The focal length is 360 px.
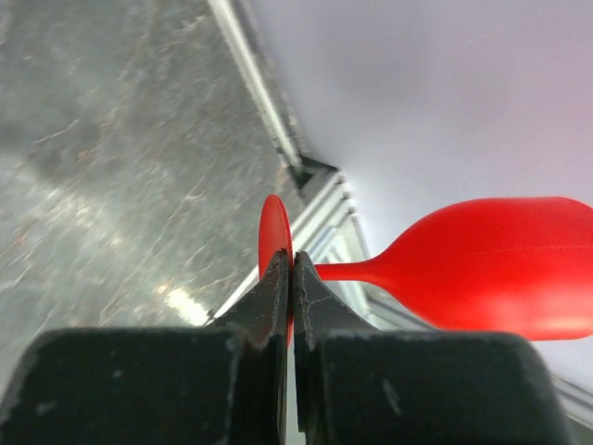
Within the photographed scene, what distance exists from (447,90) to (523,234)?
5.78 inches

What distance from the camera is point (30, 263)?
242mm

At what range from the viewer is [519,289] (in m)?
0.161

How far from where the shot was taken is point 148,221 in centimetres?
29.7

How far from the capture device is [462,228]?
17.8cm

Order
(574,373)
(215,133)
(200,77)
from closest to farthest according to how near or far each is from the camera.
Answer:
(200,77), (215,133), (574,373)

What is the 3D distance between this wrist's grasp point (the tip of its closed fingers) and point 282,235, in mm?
15

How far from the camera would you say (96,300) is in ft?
0.928

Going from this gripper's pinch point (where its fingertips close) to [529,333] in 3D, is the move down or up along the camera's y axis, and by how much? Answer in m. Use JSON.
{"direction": "down", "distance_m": 0.034}

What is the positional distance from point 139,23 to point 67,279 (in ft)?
0.622

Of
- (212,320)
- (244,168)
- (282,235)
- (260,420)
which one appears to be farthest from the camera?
(212,320)

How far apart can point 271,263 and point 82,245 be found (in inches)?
7.78

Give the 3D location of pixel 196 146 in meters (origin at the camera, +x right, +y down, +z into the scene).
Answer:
(-0.085, -0.066, 0.310)

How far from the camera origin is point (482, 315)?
16.6cm

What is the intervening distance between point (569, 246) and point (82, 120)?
0.290 metres

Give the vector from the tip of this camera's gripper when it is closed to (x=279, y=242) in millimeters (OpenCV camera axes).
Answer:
(-6, -9, 10)

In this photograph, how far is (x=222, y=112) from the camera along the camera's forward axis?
320mm

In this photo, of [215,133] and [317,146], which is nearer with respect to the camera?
[215,133]

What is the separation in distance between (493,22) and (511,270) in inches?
6.00

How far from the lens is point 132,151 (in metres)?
0.271

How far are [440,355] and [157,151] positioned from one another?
0.289 metres

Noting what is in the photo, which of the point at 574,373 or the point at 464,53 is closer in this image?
the point at 464,53

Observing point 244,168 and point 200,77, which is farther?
point 244,168

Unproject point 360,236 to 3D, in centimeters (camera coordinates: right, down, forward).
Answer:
(9.9, 2.0, 55.6)

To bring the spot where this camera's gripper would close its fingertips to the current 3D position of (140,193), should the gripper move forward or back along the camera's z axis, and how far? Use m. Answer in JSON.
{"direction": "forward", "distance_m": 0.135}

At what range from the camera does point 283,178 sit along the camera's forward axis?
0.400 m

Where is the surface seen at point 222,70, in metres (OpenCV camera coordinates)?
(-0.063, -0.130, 0.307)
